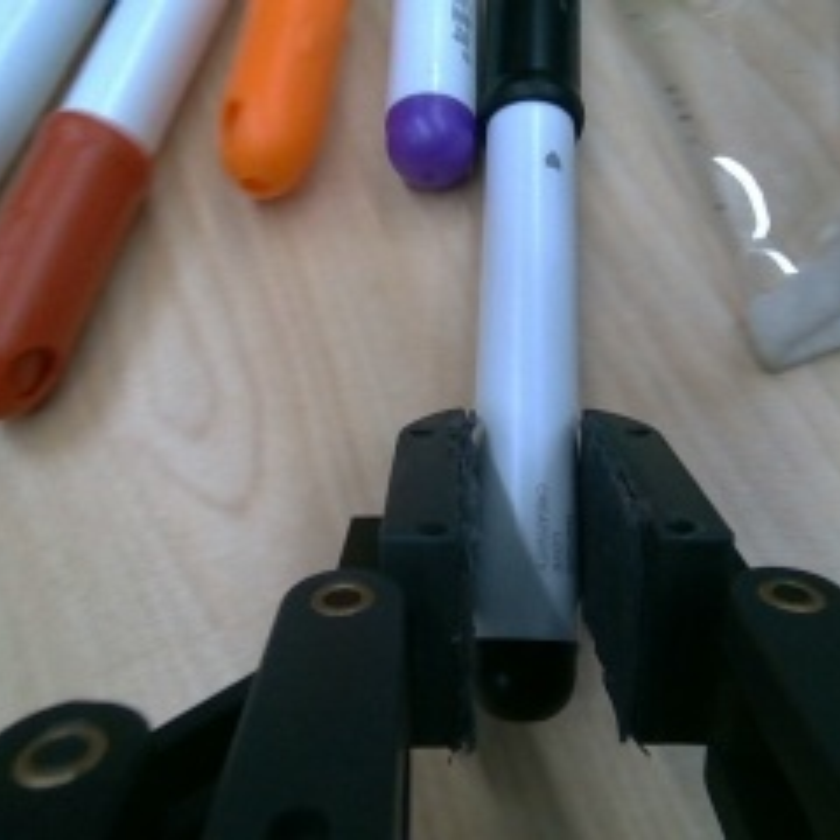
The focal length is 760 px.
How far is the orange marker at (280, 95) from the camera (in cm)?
12.2
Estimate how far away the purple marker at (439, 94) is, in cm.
12.7
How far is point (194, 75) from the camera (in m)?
0.139
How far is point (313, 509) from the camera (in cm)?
11.5
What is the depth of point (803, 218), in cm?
13.3
